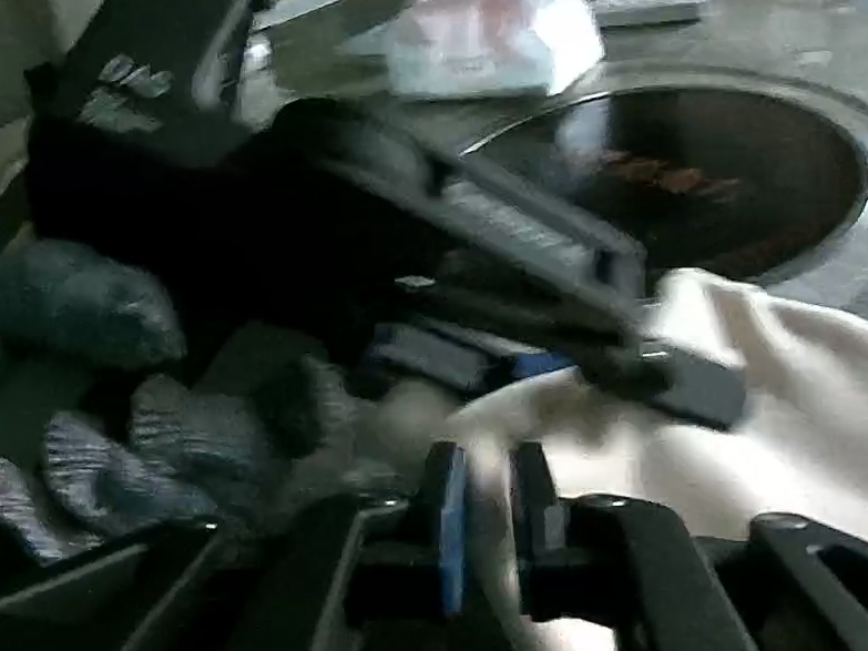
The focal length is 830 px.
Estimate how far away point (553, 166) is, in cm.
45.8
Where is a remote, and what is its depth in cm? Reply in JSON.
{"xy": [651, 6], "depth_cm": 63.1}
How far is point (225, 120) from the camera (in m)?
0.18
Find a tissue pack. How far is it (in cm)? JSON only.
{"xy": [496, 39], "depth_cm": 52.0}
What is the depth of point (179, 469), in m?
0.17
